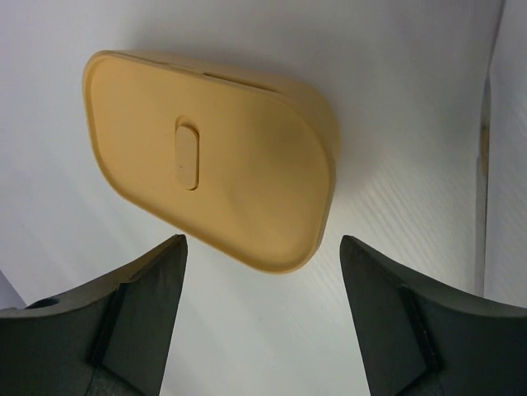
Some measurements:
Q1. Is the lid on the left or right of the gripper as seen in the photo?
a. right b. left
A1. b. left

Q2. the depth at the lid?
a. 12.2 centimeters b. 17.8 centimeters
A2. b. 17.8 centimeters

